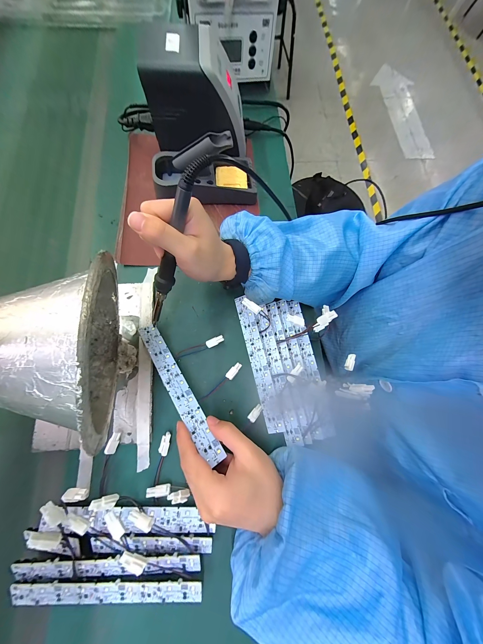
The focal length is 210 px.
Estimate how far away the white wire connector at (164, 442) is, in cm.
26.5
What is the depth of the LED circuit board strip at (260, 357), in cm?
29.8
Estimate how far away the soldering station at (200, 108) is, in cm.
33.2
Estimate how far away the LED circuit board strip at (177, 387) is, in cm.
25.7
